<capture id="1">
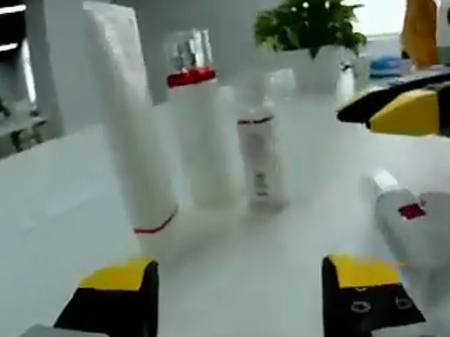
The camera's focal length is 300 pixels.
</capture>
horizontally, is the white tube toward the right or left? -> Left
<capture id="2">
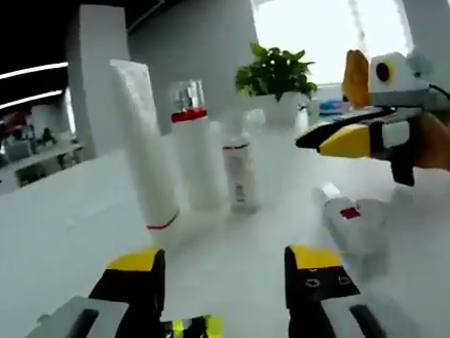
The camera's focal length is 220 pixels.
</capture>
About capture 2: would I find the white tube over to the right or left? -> Left
